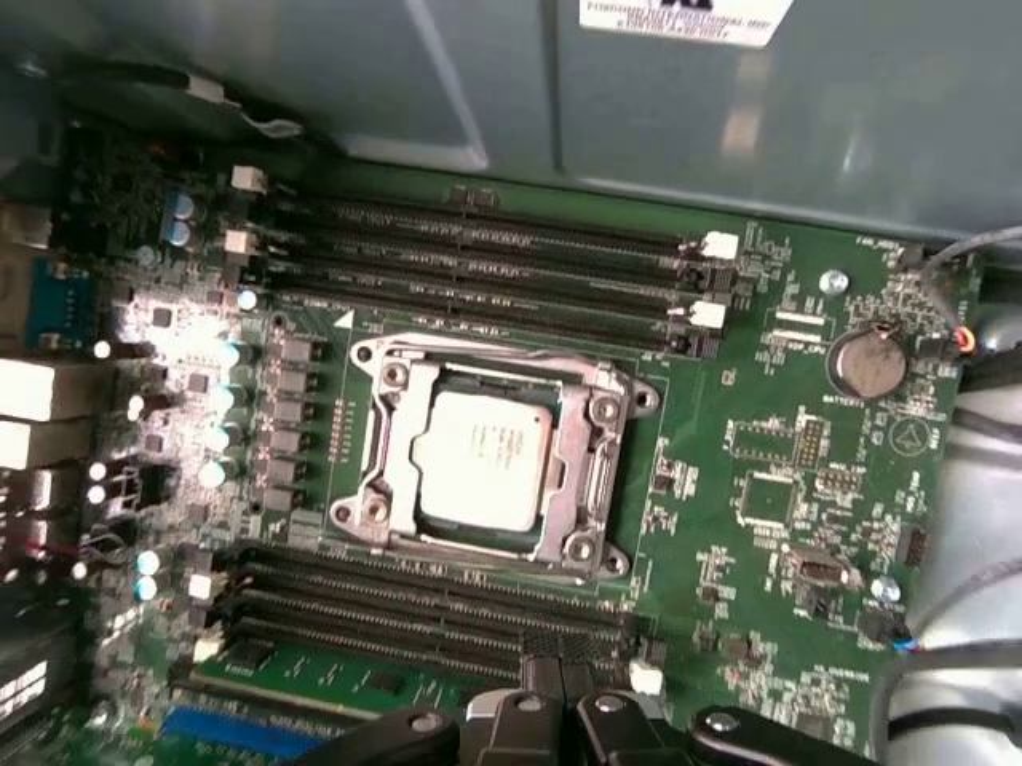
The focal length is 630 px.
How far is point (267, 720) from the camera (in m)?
0.228
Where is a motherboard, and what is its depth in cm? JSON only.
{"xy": [441, 430], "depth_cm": 20.6}
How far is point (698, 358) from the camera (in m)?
0.188
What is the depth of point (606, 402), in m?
0.202
